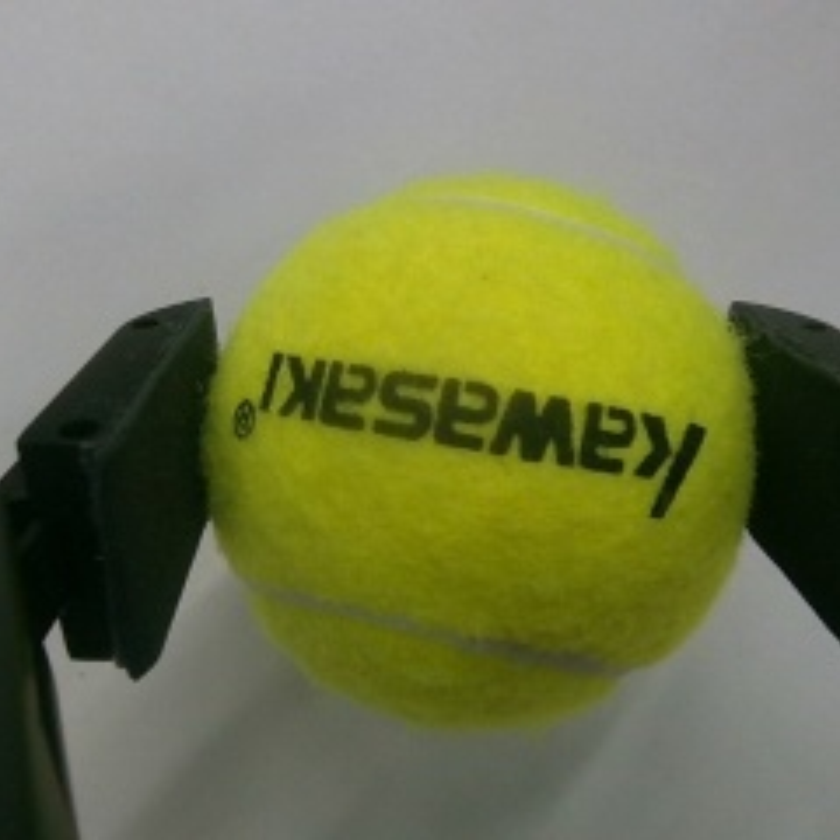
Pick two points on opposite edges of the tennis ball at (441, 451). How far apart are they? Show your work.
Physical span ~ 6.7 cm
Opposite edges: (204, 451), (750, 451)
Span in the image = 750 - 204 = 546 px
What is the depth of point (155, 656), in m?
0.09
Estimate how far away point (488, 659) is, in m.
0.09
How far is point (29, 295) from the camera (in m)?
0.16
